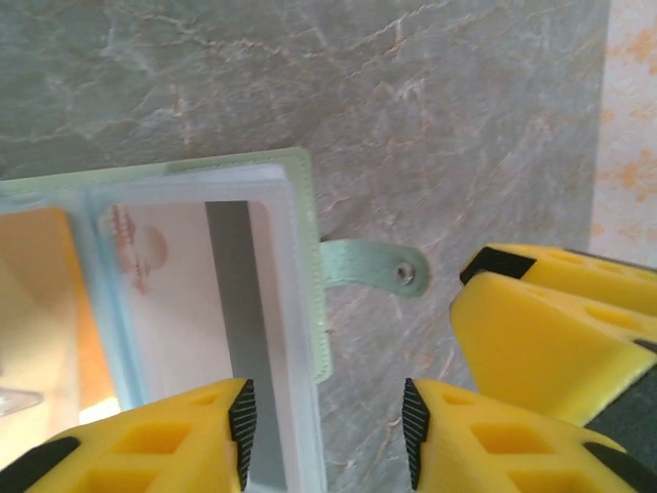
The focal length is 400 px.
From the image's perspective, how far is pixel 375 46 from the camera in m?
0.189

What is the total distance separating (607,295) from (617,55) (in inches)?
18.40

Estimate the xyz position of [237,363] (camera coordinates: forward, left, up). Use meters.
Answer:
(0.153, 0.033, -0.044)

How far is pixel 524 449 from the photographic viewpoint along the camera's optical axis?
70 mm

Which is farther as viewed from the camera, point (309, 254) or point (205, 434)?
point (309, 254)

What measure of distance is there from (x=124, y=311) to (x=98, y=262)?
0.056 feet

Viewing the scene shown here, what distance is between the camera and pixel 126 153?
12.2 cm

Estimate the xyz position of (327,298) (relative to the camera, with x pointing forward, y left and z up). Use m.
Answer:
(0.190, -0.002, -0.024)

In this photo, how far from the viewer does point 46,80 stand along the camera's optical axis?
0.107 metres

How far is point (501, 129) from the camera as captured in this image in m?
0.287

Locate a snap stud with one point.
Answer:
[408, 271]

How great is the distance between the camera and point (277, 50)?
153 mm

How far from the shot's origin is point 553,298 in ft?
0.291

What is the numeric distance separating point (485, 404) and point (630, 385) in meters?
0.025

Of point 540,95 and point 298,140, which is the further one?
point 540,95

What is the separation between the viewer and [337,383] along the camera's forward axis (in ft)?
0.664

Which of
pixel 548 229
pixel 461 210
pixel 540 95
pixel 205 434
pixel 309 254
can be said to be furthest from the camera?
pixel 548 229

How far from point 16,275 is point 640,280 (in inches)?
6.66
